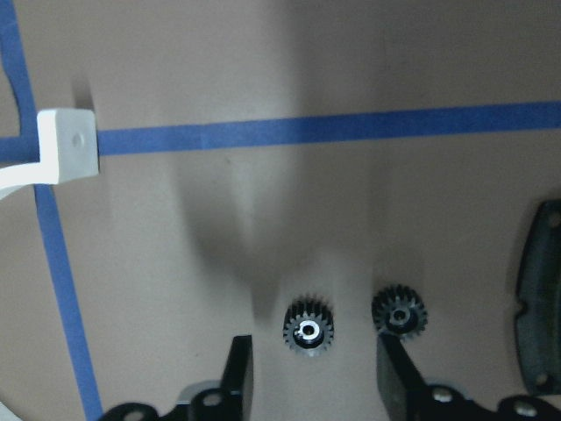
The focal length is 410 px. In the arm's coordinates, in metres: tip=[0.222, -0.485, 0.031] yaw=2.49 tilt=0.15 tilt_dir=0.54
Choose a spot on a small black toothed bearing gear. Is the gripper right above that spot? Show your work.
Small black toothed bearing gear: at (308, 319)
Going straight down, the gripper lands at: (313, 325)
Gap right in the image ≈ -0.002 m
Gap up in the image ≈ 0.003 m
Image right, in the arm's axes = (cos(yaw), sin(yaw)) = (cos(2.49), sin(2.49)) = (-0.795, 0.606)
Image up, in the arm's axes = (-sin(yaw), cos(yaw)) = (-0.606, -0.795)
Move = gap right · image right + gap up · image up = -0.002 · (-0.795, 0.606) + 0.003 · (-0.606, -0.795) = (0.000, -0.004) m
Target = tip + move = (0.222, -0.485) + (0.000, -0.004) = (0.222, -0.489) m
Length of the move = √(0.000² + (-0.004)²) = 0.004 m
Lined up (within 0.02 m)? 0.004 < 0.02, so yes
